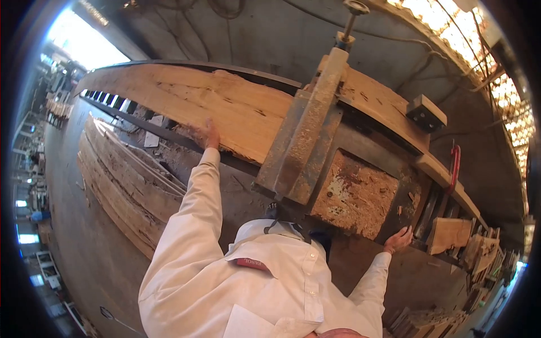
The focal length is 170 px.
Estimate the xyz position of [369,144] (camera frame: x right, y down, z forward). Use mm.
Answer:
(377, -134, 615)

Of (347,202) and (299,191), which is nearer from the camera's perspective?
(299,191)

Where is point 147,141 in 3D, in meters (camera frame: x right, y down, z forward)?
(-1.613, -0.459, 1.702)

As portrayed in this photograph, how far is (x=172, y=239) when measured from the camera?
26.1cm

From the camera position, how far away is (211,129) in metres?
0.560

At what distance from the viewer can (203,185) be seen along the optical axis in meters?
0.435

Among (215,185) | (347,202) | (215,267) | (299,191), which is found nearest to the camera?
(215,267)

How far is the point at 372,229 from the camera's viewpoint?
59.7 centimetres

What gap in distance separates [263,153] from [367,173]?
16.06 inches

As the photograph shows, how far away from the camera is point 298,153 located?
1.277 feet

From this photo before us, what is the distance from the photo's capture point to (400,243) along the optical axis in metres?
0.531

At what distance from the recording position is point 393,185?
59.1 cm

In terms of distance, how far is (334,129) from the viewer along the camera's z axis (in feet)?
1.842

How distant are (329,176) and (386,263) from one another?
0.405 m

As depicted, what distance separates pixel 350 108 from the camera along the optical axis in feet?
1.820

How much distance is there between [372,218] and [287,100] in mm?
561

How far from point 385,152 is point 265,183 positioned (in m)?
0.510

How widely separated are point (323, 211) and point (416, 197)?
45.9 centimetres

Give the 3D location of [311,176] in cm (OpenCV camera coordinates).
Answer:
(11.6, -0.3, 55.4)

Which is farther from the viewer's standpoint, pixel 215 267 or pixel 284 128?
pixel 284 128

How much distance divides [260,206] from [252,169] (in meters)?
0.971

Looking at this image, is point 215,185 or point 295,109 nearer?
point 215,185

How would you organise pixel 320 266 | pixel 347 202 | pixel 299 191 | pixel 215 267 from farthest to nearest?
pixel 347 202
pixel 299 191
pixel 320 266
pixel 215 267
